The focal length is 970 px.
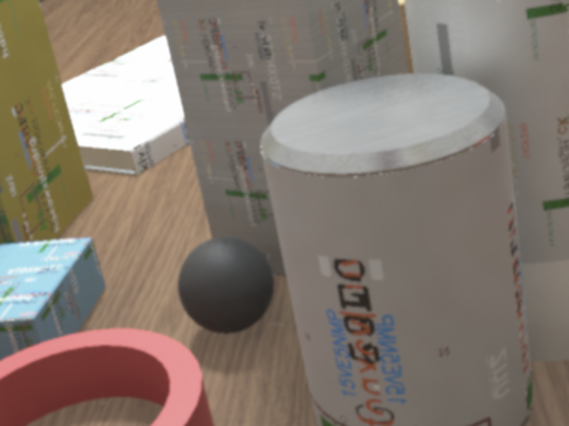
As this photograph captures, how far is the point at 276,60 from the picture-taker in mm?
387

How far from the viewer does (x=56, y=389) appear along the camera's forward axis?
1.220 ft

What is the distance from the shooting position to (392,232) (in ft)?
0.878

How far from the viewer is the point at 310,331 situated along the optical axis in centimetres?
30.1

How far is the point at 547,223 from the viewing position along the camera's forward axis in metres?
0.325

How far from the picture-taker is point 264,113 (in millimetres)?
403

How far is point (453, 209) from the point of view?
0.879 ft
